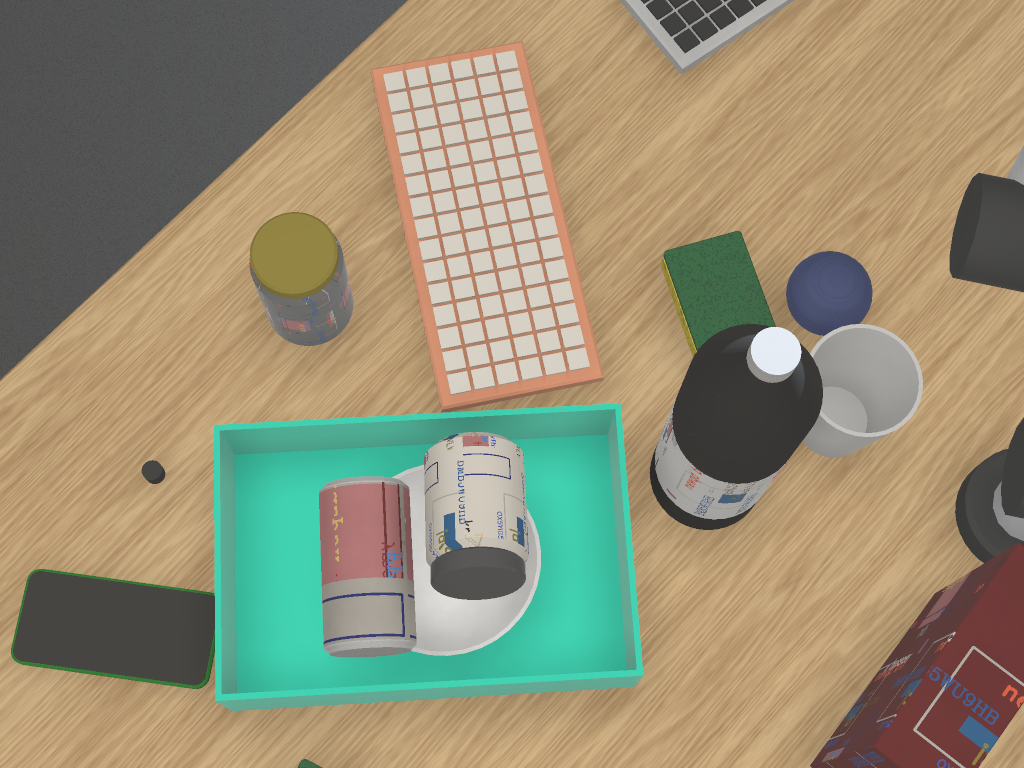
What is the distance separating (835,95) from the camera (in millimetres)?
1340

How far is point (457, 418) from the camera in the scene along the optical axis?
46.33 inches

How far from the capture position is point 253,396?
1.25 metres

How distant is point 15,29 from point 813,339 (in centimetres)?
158.0

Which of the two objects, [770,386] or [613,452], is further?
[613,452]

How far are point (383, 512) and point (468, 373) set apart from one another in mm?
162

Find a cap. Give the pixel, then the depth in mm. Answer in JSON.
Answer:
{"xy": [153, 472], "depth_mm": 1221}

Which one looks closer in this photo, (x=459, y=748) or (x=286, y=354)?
(x=459, y=748)

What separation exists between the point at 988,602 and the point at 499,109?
0.57 metres

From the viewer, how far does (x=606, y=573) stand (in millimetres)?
1216

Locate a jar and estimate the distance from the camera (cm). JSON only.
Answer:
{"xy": [301, 278], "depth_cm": 115.6}

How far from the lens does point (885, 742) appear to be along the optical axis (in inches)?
38.90

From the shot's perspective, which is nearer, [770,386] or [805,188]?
[770,386]

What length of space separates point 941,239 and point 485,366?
0.39 m

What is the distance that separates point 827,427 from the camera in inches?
45.44

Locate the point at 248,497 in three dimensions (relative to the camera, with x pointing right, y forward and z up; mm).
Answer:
(-203, 1228, -87)

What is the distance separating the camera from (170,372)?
1259mm

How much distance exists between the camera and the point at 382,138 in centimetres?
132.1

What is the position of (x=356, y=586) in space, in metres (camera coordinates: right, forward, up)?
(-0.109, 1.116, -0.142)
